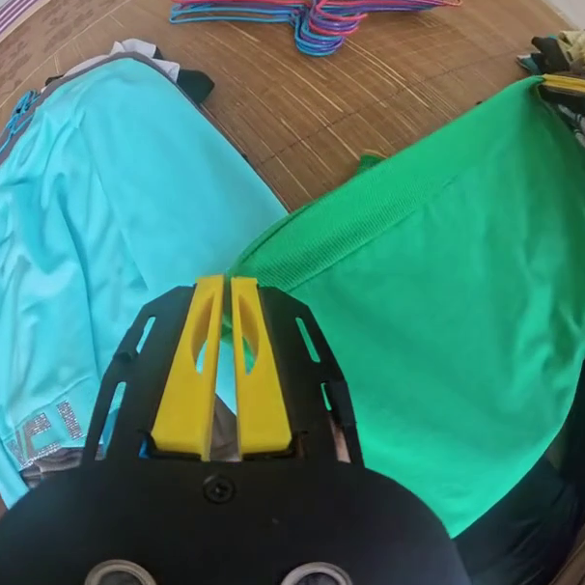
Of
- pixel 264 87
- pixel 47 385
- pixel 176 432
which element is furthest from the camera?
pixel 264 87

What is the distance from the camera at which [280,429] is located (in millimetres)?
66

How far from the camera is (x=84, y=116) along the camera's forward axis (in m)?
0.175

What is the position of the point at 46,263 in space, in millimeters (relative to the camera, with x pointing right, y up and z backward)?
(-246, 27, -199)

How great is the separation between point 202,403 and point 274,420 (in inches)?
0.79

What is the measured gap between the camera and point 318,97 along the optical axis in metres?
0.273

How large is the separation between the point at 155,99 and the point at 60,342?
26.6cm

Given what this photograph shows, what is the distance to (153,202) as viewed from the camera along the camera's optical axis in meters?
0.199

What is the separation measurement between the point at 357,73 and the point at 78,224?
38.5cm

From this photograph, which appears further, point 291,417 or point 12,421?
point 12,421

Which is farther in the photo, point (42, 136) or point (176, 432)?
point (42, 136)

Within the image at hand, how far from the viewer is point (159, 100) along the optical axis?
208 millimetres

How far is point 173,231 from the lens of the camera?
20.1 cm

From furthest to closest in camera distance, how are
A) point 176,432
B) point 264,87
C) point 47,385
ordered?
point 264,87 → point 47,385 → point 176,432

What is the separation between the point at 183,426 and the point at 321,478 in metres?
0.036

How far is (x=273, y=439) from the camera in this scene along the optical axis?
0.064m

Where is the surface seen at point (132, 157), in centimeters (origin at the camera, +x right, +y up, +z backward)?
(-13.8, 12.1, -19.4)

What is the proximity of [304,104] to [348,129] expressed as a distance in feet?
0.197

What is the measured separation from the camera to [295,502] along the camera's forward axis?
0.047m

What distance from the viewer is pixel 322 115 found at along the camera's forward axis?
0.269 meters

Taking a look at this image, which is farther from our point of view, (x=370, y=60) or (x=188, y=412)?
(x=370, y=60)

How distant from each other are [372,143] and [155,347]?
286 mm

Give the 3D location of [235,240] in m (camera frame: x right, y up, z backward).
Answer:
(-0.045, 0.042, -0.213)
